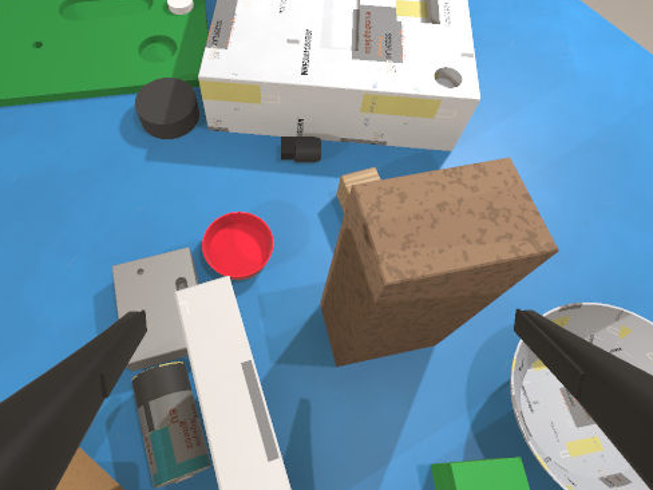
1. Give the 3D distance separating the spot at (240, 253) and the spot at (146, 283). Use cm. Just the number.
6.9
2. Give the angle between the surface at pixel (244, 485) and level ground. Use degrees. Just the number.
0
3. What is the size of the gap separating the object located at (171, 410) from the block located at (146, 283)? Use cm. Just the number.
0.7
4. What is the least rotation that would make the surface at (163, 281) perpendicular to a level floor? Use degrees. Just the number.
90
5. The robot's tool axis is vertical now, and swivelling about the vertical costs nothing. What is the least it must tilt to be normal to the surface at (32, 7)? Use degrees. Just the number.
0
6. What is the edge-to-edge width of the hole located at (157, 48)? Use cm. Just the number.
3.5
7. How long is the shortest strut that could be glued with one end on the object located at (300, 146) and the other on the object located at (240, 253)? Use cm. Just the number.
5.9
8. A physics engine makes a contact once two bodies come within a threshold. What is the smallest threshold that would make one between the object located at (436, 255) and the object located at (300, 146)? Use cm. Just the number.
11.4
